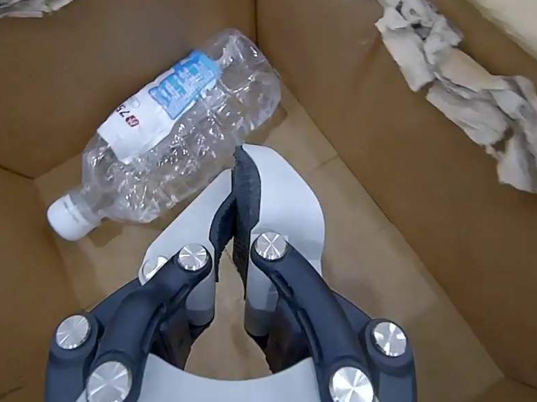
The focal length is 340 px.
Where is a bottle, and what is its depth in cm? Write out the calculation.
Pixel: (174, 135)
Edges: (53, 227), (270, 65)
Size in the image = √((270 - 53)² + (227 - 65)²) = 271 px
Physical size ≈ 18.0 cm
Distance from the camera = focal length × physical size / size in the image = 340 × 18.0 / 271 = 22.6 cm
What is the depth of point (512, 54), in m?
0.092
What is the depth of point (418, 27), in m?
0.111
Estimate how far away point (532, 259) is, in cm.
13.1
